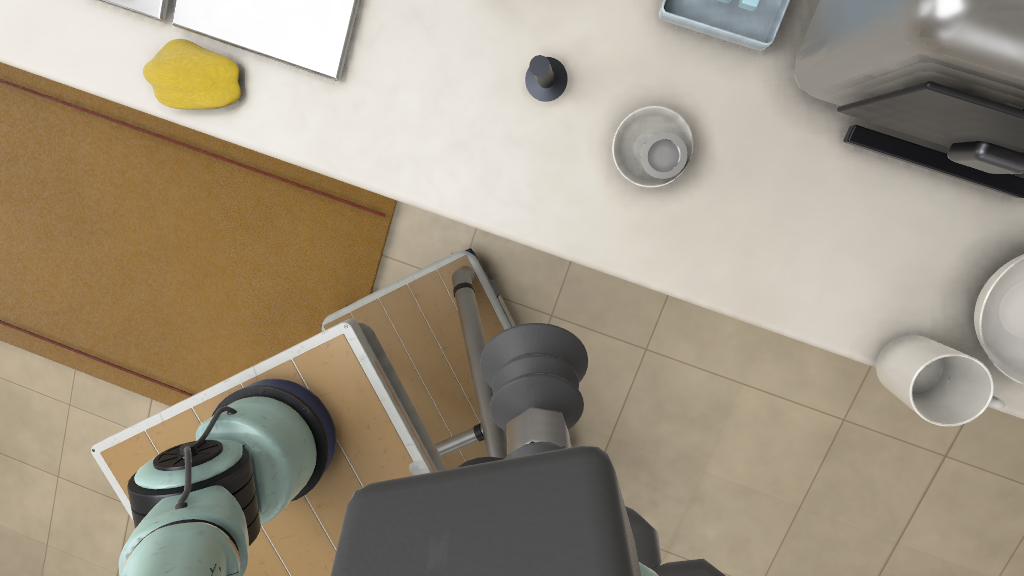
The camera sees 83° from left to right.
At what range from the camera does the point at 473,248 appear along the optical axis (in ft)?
5.738

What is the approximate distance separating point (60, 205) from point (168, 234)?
38.7 centimetres

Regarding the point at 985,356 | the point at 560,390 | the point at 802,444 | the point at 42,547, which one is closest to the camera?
the point at 560,390

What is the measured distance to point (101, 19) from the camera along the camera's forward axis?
84.0cm

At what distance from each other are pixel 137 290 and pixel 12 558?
50.30 inches

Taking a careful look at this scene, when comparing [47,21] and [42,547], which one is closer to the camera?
[47,21]

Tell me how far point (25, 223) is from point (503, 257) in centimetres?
160.5

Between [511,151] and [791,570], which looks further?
[791,570]

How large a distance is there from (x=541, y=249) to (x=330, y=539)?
0.531m

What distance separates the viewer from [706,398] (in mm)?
1736

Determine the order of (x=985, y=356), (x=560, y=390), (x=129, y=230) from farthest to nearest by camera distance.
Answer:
(x=129, y=230), (x=985, y=356), (x=560, y=390)

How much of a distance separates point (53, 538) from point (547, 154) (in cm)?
252.2

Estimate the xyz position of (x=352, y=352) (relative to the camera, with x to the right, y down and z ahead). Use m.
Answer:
(-0.221, 0.089, 0.805)

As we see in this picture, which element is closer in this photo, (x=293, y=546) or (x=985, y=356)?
(x=985, y=356)

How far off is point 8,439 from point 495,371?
2.769 metres

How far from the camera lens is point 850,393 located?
1.674 m

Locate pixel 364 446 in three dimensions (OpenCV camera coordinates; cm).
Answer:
(-21.0, 22.6, 82.8)

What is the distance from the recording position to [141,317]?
1933 mm

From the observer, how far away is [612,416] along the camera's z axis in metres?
1.787

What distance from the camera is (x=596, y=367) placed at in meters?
1.765

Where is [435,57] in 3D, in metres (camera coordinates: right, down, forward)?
(-0.103, -0.311, 0.784)

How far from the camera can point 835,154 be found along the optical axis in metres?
0.738

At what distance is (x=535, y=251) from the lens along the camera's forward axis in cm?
172.4
